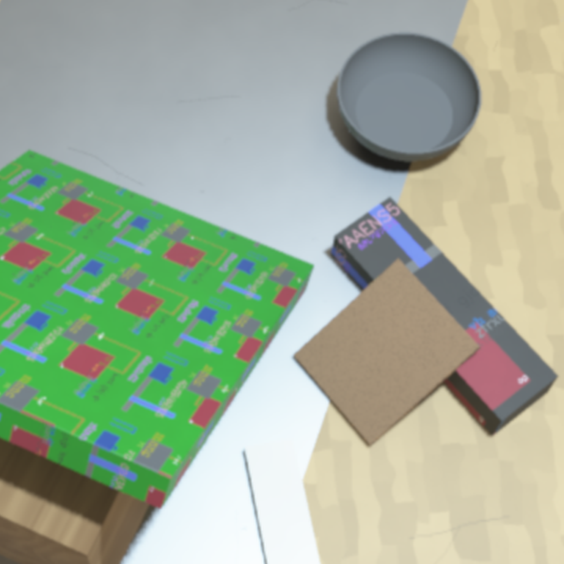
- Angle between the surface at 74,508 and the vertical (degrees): 90
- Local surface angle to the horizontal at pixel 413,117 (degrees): 0
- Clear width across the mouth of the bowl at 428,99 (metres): 0.080
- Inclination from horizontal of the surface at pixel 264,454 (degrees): 0
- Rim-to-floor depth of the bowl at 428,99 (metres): 0.022
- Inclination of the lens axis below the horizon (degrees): 64
